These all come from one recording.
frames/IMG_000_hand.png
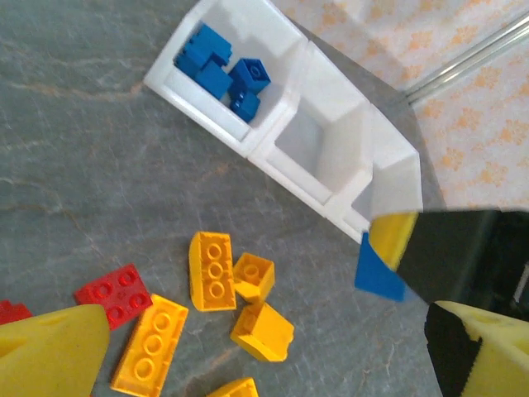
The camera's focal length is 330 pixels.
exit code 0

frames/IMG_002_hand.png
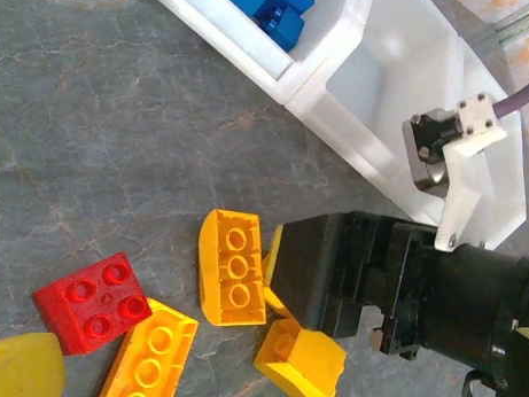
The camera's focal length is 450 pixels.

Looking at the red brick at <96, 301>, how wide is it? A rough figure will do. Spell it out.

Four centimetres.

